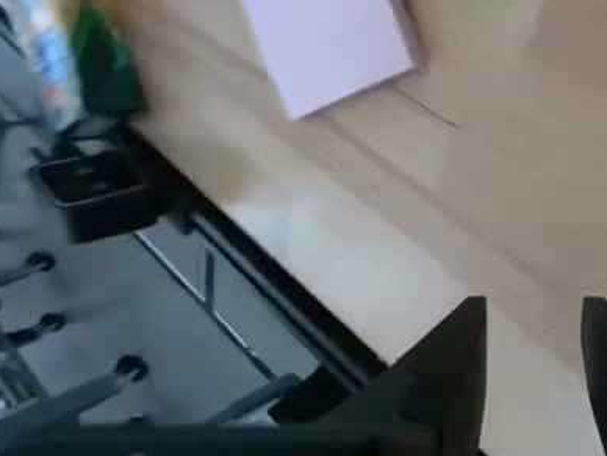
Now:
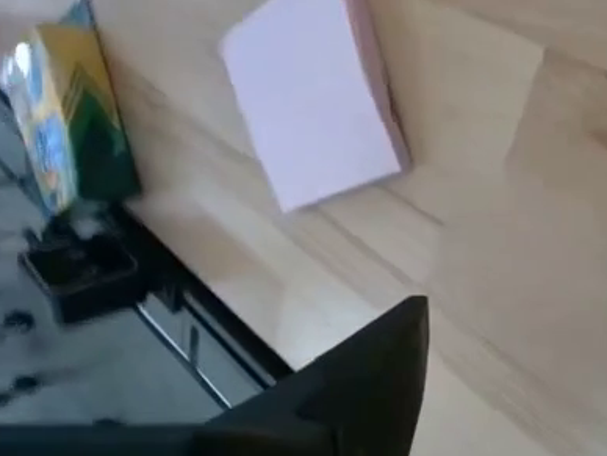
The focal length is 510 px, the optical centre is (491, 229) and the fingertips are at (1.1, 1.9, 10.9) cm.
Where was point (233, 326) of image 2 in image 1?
[246, 248]
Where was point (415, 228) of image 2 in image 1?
[427, 131]
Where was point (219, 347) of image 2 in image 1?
[234, 270]
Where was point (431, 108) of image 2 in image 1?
out of view
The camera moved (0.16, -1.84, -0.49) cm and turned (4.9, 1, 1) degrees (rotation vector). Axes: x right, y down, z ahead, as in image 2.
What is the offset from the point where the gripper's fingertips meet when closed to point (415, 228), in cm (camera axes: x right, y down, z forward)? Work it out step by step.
Same point in image 1: (427, 131)
Lens distortion: small
With the camera's turn undone = (427, 131) rotated by (-4.9, -1, -1) degrees = (417, 177)
Shift in y = 177 − 228 = -51 px
Pixels from centre = 177 − 229 = -52 px
Depth = (focal length × move down − pixels from centre × move ahead) ÷ shift = (510 × (-1.84) − (-52) × (-0.49)) ÷ (-51) = (-938.4 − 25.48) ÷ (-51) = -963.88 ÷ (-51) = 18.9 cm
Right of the camera = (x − centre x) × depth ÷ focal length = (415 − 491) × 18.9 ÷ 510 = -2.8 cm
Down from the camera = (y − centre y) × depth ÷ focal length = (228 − 229) × 18.9 ÷ 510 = 0.0 cm
Offset = (right, down, depth) − fingertips = (-2.8, 0.0, 18.9) − (1.1, 1.9, 10.9) = (-3.9, -1.9, 8.0) cm
Would the fingertips close on that exact spot? no
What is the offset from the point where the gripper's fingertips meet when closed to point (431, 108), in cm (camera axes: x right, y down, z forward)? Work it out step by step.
Same point in image 1: out of view, so can't triangulate
Estimated depth ≈ 17.1 cm
Right of the camera = (x − centre x) × depth ÷ focal length = (431 − 491) × 17.1 ÷ 510 = -2.0 cm
Down from the camera = (y − centre y) × depth ÷ focal length = (108 − 229) × 17.1 ÷ 510 = -4.1 cm
Offset = (right, down, depth) − fingertips = (-2.0, -4.1, 17.1) − (1.1, 1.9, 10.9) = (-3.1, -6.0, 6.2) cm
Would the fingertips close on that exact spot? no
